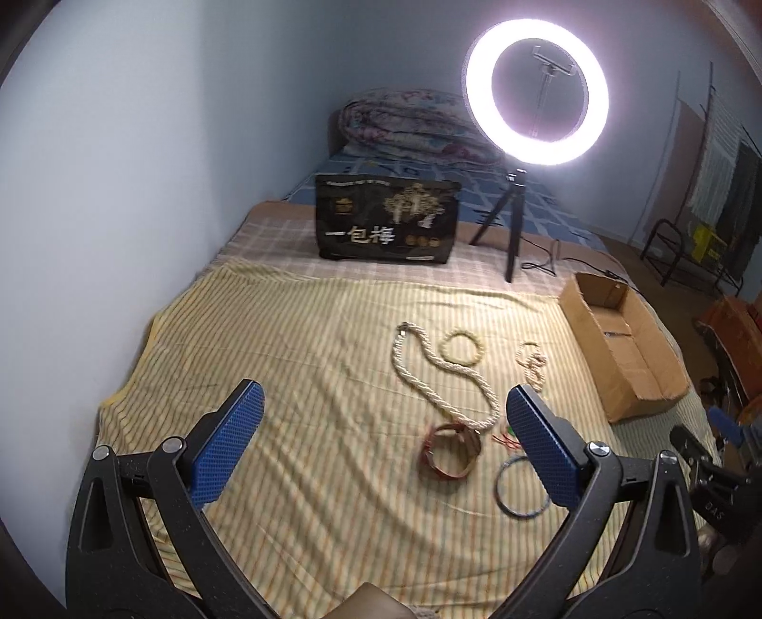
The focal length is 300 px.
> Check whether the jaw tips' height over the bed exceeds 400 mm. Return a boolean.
false
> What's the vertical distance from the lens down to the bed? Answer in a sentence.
The lens's height over the bed is 277 mm.
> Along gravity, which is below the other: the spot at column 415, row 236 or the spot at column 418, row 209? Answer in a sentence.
Of the spot at column 415, row 236 and the spot at column 418, row 209, the spot at column 415, row 236 is lower.
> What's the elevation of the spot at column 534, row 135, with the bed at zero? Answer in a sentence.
The spot at column 534, row 135 is 250 mm above the bed.
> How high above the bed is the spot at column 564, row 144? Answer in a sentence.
Measured up from the bed, the spot at column 564, row 144 is at 253 mm.
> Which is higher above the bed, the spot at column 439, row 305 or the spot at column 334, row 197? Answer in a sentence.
The one that's higher is the spot at column 334, row 197.
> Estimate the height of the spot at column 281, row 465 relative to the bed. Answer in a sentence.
Relative to the bed, the height of the spot at column 281, row 465 is 0 mm.
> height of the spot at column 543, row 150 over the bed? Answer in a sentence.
Relative to the bed, the height of the spot at column 543, row 150 is 230 mm.
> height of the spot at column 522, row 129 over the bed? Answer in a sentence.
Relative to the bed, the height of the spot at column 522, row 129 is 254 mm.
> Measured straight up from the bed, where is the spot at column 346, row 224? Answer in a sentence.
Relative to the bed, the height of the spot at column 346, row 224 is 58 mm.
